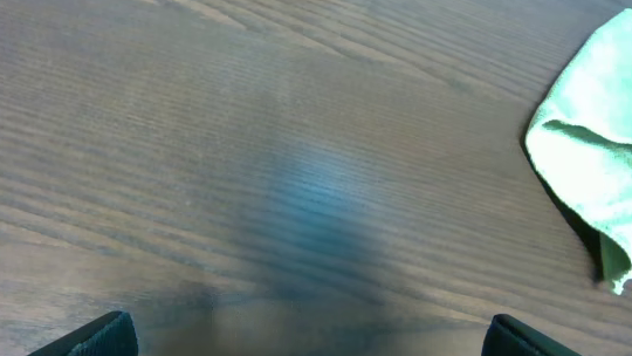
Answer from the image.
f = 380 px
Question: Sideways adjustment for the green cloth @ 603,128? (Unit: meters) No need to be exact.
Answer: right by 0.24

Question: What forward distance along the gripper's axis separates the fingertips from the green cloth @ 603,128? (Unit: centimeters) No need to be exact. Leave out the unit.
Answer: 22

